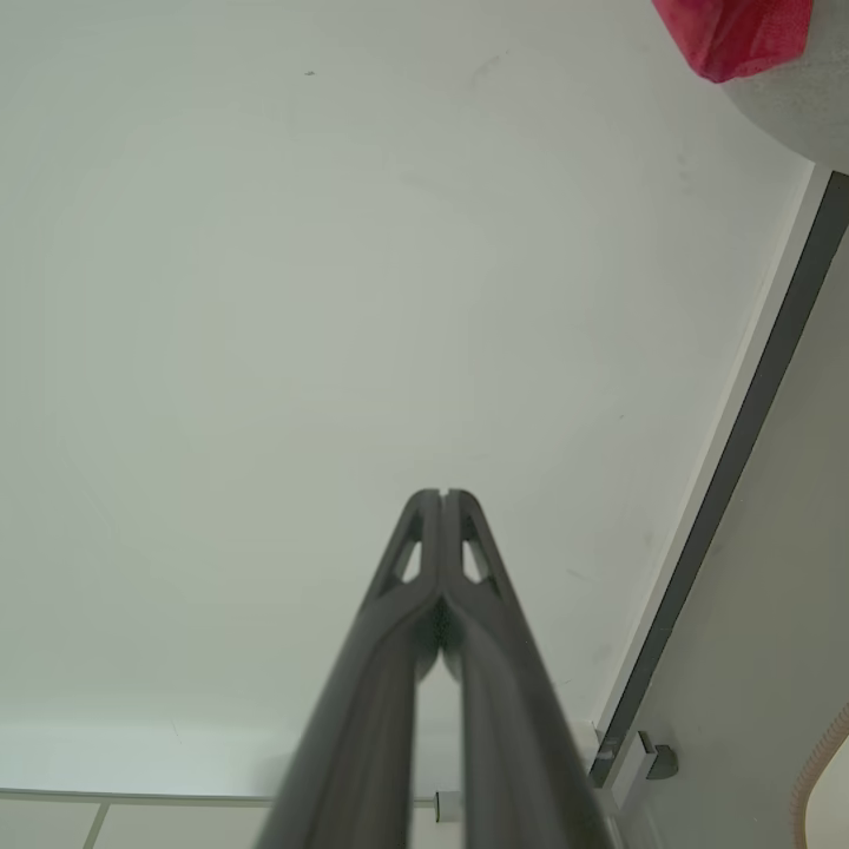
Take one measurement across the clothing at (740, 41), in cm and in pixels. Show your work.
True span ≈ 5.9 cm
Edges: (675, 41), (805, 41)
Apparent span = 805 - 675 = 130 px
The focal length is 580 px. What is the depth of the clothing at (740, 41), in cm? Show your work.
Depth = focal length · true span / apparent span = 580 · 5.9 / 130 = 26.3 cm
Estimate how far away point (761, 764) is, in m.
0.727
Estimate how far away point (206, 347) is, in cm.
66.9
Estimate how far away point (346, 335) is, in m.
0.672
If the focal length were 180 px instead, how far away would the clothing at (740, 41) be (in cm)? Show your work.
Depth = focal length · true span / apparent span = 180 · 5.9 / 130 = 8.2 cm
